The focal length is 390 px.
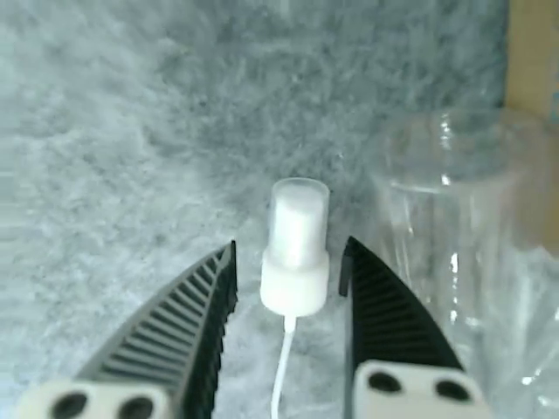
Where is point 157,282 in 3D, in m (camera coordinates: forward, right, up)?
(0.154, -0.048, -0.027)

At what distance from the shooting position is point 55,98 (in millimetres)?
122

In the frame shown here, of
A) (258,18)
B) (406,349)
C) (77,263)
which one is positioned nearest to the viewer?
(406,349)

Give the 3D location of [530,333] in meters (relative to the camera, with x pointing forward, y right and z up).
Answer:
(0.173, 0.110, -0.053)

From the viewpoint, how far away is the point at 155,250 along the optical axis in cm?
14.7

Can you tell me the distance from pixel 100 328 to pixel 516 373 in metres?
0.189

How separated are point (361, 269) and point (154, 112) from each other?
8.0cm

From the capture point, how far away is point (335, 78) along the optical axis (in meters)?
0.120

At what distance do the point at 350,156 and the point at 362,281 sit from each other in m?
0.044

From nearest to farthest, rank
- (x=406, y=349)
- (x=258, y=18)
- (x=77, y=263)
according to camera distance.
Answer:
1. (x=406, y=349)
2. (x=258, y=18)
3. (x=77, y=263)

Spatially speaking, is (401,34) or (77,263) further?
(77,263)

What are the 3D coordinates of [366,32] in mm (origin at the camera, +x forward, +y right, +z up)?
(114, 25, 52)

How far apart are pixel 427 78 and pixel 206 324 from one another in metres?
0.094

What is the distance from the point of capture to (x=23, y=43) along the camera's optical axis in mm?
115

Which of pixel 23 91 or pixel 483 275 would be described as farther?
pixel 483 275

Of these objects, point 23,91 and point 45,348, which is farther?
point 45,348

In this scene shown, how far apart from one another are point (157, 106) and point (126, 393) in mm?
84

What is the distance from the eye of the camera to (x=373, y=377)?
0.250 ft

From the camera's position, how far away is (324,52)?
0.117m

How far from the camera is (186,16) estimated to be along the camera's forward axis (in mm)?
112

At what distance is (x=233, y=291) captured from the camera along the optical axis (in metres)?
0.125

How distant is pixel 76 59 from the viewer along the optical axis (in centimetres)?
11.8
